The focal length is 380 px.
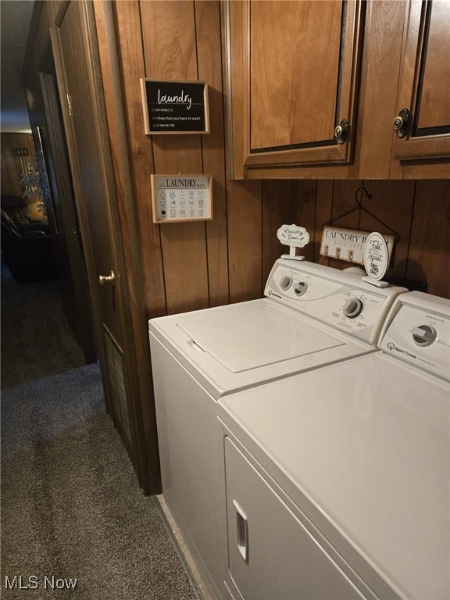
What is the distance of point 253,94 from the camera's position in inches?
50.3

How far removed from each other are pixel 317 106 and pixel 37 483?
200cm

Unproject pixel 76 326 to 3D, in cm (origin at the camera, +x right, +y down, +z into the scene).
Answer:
(-126, 22, 325)

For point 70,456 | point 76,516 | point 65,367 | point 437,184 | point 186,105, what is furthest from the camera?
point 65,367

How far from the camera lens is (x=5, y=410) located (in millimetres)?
2447

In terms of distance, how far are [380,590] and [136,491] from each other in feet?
4.99

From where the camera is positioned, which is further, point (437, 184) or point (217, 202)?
point (217, 202)

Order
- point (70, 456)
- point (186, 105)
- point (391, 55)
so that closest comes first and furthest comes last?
point (391, 55)
point (186, 105)
point (70, 456)

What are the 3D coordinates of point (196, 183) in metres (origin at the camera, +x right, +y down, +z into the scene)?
(-0.11, -0.45, 1.48)

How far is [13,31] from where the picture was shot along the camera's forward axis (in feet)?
9.18

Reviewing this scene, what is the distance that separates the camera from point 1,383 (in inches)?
109

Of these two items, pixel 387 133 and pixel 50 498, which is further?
pixel 50 498

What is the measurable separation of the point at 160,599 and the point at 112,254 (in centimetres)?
127

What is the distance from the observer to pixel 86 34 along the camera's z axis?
49.6 inches

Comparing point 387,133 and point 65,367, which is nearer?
point 387,133

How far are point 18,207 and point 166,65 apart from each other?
767cm

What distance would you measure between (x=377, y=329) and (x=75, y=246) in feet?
7.65

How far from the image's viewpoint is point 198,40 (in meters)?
1.35

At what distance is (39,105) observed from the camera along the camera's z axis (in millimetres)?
2920

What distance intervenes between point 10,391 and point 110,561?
63.8 inches

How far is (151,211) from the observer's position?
1.44 meters

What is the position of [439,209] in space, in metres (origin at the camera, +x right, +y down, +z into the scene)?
(0.64, -0.27, 1.15)

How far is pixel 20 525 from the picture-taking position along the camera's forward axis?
1643 mm
